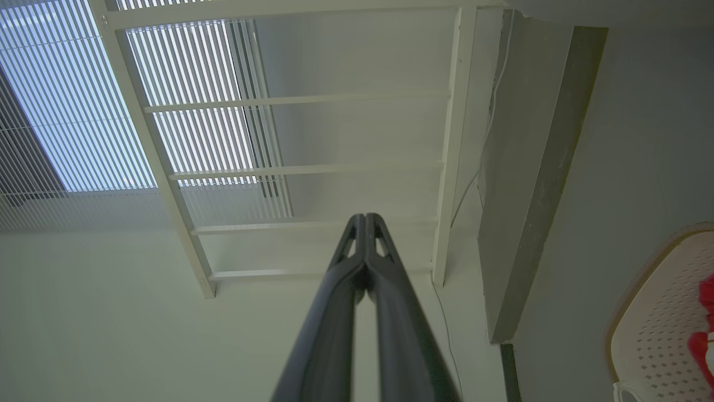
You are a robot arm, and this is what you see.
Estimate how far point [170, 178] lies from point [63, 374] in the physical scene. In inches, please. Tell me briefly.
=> The distance from point [63, 374] to point [170, 178] is 33.7in.
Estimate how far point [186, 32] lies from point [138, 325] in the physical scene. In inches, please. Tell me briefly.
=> The distance from point [138, 325] to point [186, 32] is 39.0in.
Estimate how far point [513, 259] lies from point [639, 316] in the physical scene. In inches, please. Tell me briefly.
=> The distance from point [639, 316] to point [513, 259] is 15.9in.
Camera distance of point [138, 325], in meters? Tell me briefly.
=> Point [138, 325] is at a depth of 0.948m.
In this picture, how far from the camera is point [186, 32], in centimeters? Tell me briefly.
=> The depth of point [186, 32] is 72.3cm.
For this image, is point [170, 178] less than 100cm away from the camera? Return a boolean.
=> true
